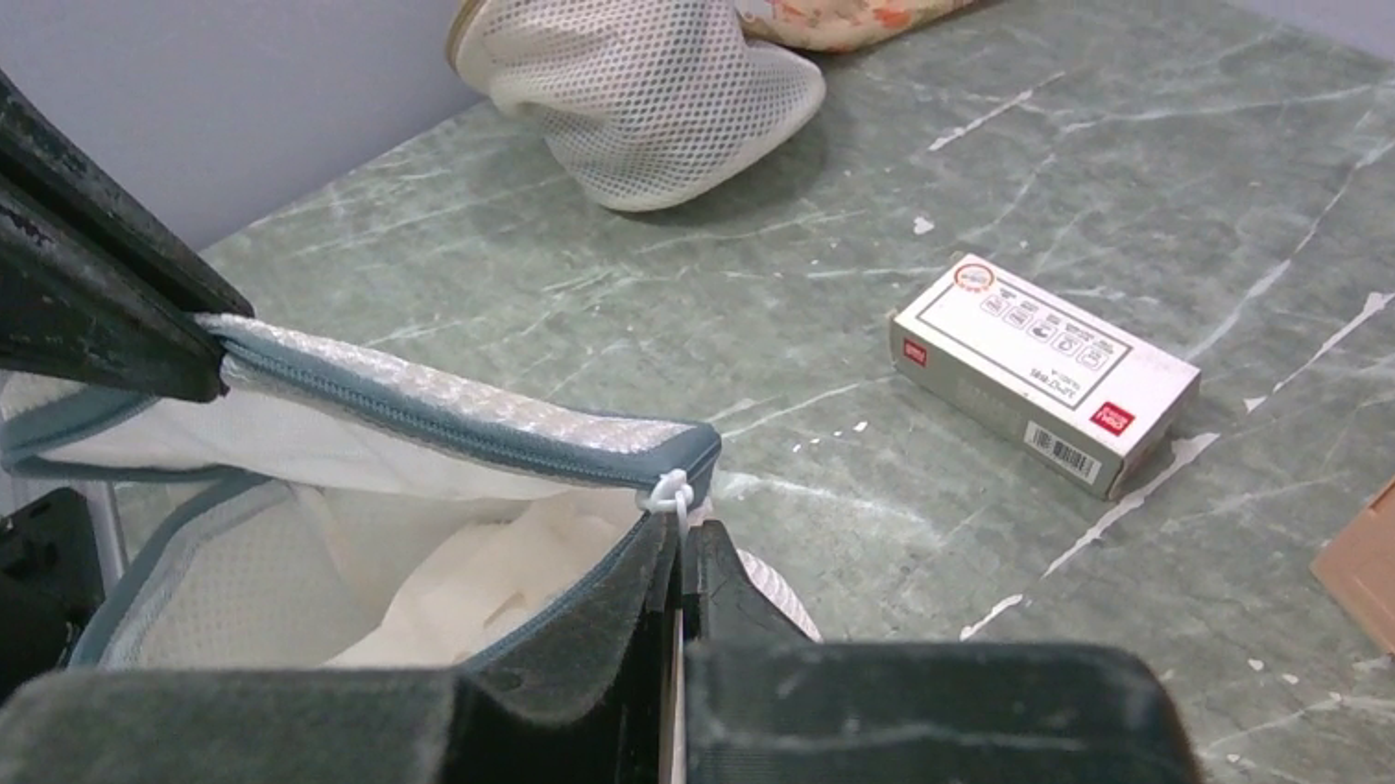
the small box at (1076, 388) length = 113 millimeters
the small box at (1076, 388) grasp width = 61 millimeters
the small box at (1076, 388) depth (from camera) = 316 millimeters
